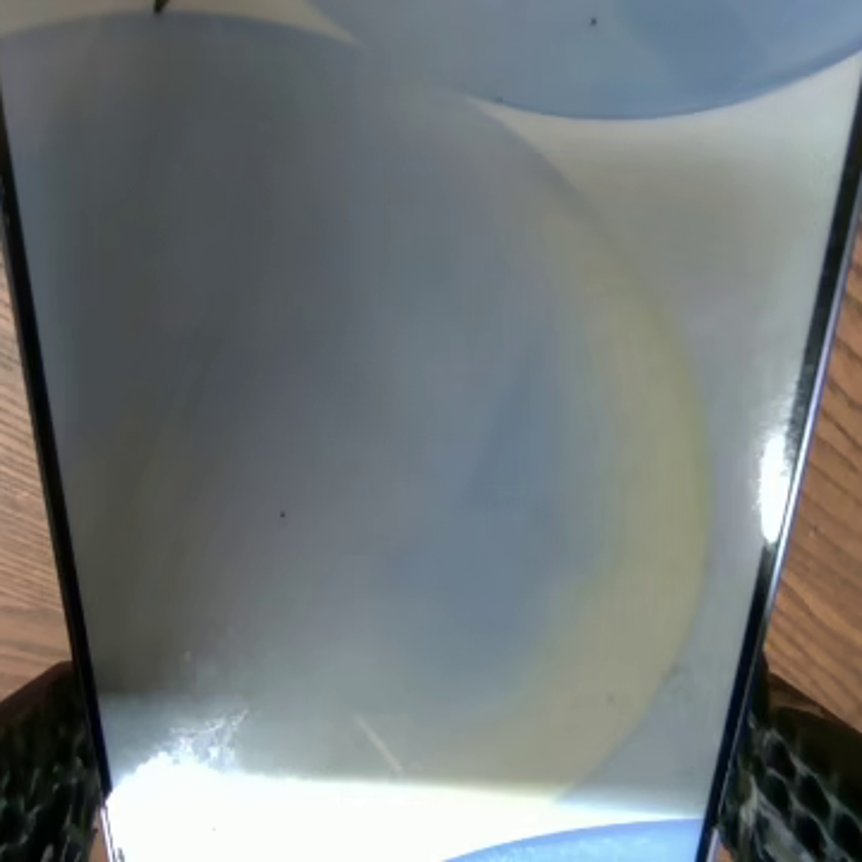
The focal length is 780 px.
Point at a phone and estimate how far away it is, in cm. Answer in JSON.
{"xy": [429, 238], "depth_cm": 6.6}
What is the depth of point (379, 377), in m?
0.071
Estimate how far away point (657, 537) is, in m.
0.076
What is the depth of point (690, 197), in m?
0.065
